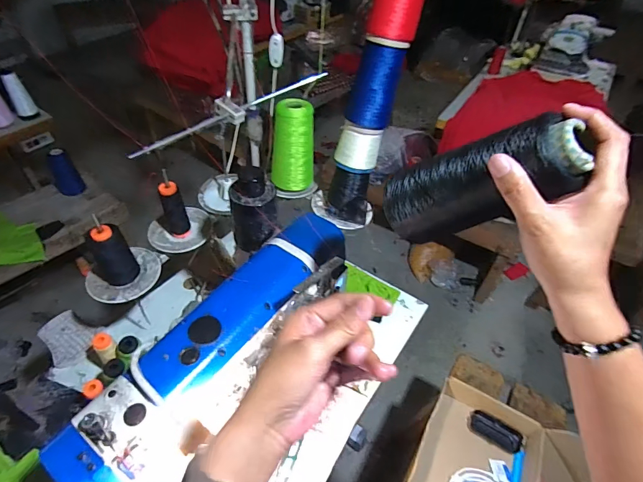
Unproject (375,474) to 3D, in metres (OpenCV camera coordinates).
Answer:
(0.185, 0.824, 1.344)

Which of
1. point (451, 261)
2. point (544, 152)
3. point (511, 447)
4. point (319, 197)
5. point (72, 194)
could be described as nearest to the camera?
point (544, 152)

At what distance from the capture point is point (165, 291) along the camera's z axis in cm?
90.0

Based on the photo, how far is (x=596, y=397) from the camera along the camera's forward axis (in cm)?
29.6

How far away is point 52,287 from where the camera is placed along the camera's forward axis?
5.618ft

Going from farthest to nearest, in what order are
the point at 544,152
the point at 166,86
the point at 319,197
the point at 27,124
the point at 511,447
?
1. the point at 166,86
2. the point at 27,124
3. the point at 511,447
4. the point at 319,197
5. the point at 544,152

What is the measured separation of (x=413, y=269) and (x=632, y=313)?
847 millimetres

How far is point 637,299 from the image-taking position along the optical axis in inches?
60.01

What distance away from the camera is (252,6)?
61.2 centimetres

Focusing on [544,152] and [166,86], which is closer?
[544,152]

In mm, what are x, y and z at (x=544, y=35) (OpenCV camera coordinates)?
(978, -907, 1731)

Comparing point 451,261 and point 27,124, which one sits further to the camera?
point 451,261

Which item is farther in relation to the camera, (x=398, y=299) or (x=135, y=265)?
(x=398, y=299)

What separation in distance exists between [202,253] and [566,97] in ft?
5.04

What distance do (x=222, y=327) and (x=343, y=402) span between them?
36.9 cm

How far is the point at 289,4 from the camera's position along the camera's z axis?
226.9cm

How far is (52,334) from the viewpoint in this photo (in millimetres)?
783

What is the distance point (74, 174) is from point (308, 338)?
63.93 inches

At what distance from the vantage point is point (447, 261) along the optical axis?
73.54 inches

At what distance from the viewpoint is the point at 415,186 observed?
0.36 m

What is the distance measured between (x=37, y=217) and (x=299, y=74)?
1967mm

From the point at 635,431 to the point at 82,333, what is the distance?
90.4cm

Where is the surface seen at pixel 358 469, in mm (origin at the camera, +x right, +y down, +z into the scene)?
(119, 768, 1280)
